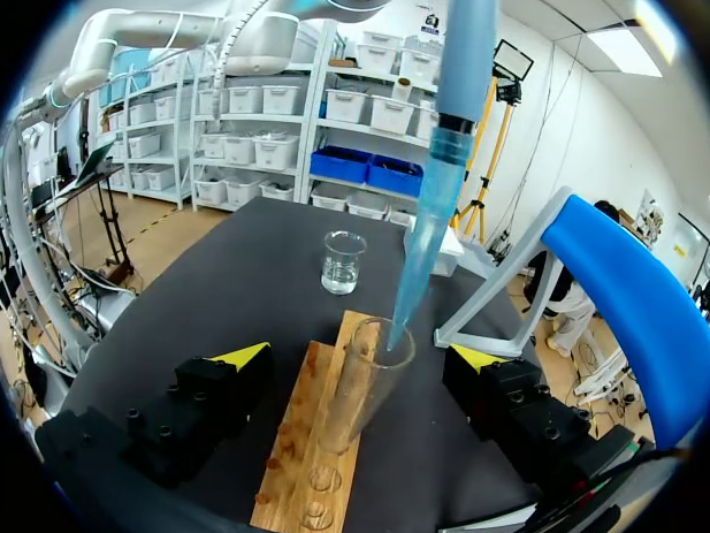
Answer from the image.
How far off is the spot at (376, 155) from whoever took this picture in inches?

80.4 in

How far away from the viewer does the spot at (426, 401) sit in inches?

10.1 in

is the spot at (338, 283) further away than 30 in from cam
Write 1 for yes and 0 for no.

0

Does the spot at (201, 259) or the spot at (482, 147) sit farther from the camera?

the spot at (482, 147)

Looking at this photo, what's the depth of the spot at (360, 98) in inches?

54.7 in

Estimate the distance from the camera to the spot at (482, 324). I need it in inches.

15.1 in

